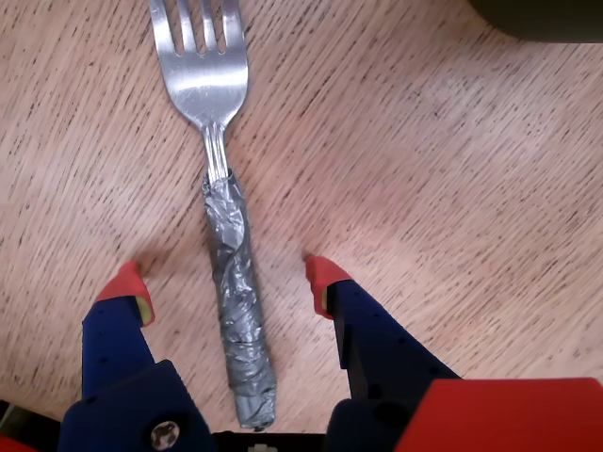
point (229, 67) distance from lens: 14.6 cm.
